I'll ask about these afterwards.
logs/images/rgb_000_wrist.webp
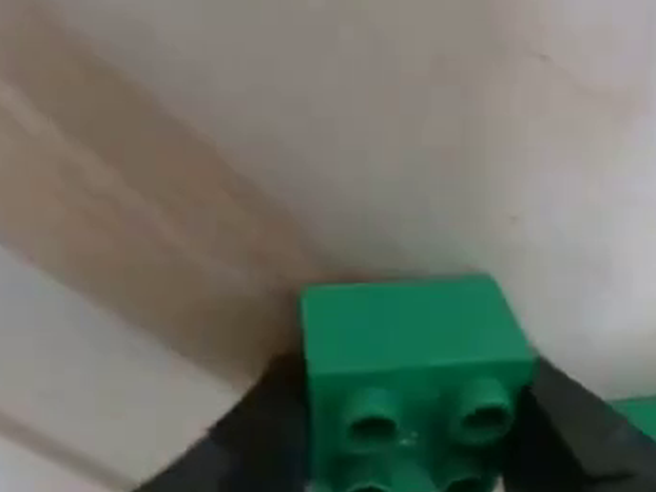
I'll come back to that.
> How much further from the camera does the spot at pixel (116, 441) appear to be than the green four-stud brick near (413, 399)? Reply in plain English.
0.031 meters more distance.
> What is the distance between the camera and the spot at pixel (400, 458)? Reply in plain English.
Approximately 0.090 meters.
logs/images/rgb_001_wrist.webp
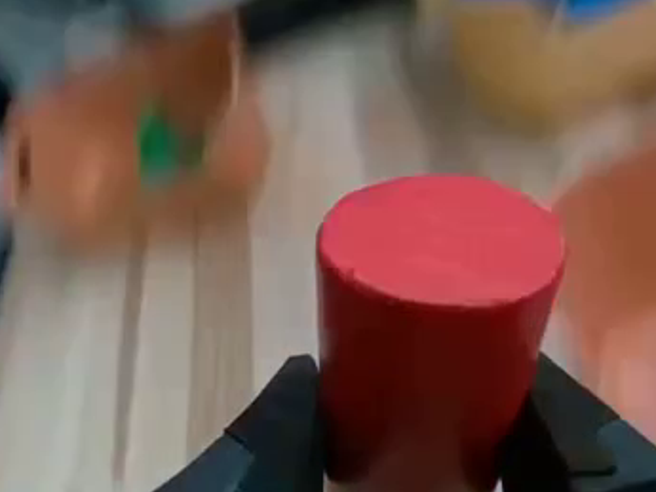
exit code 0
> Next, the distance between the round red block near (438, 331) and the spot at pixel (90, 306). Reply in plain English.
Around 0.439 meters, point to point.
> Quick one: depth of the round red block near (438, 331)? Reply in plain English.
Its depth is about 0.066 meters.
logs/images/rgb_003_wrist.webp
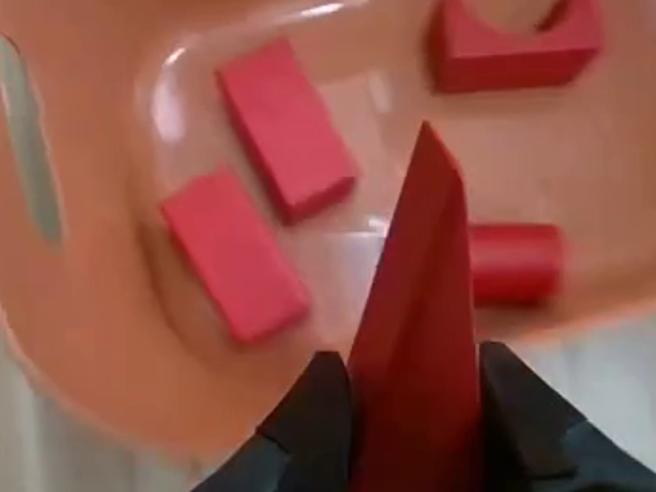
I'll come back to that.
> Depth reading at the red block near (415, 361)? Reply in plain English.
0.080 meters, roughly.
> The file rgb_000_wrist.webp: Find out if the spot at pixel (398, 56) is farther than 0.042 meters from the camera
Yep
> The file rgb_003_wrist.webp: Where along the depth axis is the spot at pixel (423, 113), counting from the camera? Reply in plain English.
Approximately 0.263 meters.
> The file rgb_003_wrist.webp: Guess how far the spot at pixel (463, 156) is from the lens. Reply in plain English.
The spot at pixel (463, 156) sits about 0.260 meters away.
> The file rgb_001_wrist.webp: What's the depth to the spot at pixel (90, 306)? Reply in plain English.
It's about 0.459 meters away.
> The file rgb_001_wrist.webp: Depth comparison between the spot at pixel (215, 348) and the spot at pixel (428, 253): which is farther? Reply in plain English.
That would be the spot at pixel (215, 348).
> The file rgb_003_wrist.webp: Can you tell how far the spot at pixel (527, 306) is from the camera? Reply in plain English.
Around 0.232 meters.
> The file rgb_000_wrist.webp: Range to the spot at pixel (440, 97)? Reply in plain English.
Its depth is about 0.080 meters.
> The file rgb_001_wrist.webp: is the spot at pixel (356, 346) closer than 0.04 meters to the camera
Nope
